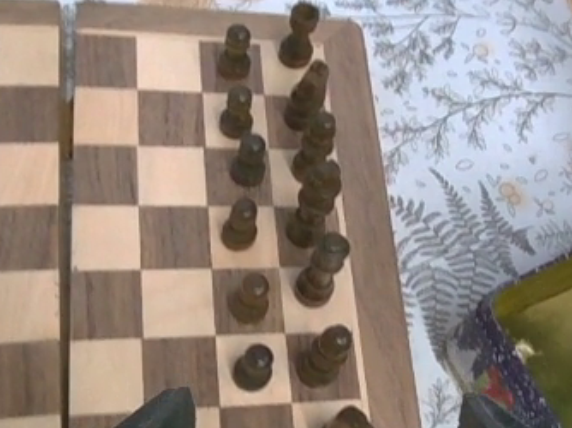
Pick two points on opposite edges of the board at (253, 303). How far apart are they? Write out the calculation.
Actual size ≈ 14.2 cm
Edge pixels: (71, 328), (398, 284)
Size in the image = sqrt((398 - 71)^2 + (328 - 284)^2) = 330 px
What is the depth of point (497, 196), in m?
0.40
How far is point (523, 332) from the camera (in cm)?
36.6
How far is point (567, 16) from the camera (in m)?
0.46
